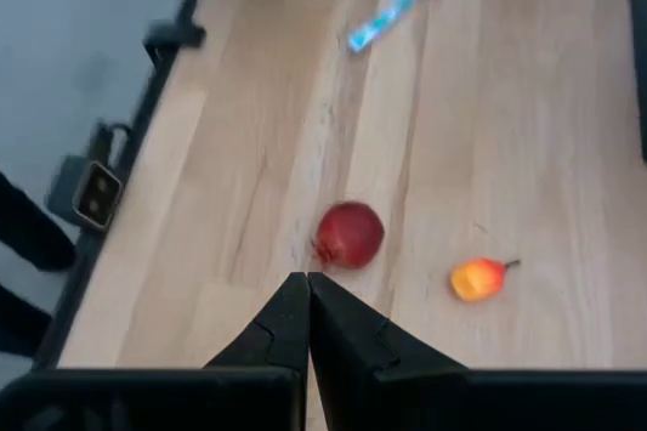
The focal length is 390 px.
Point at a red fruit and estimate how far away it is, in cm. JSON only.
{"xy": [350, 234], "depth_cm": 25.9}
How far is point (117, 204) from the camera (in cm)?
32.9
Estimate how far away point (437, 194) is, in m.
0.304
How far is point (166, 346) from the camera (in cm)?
28.7
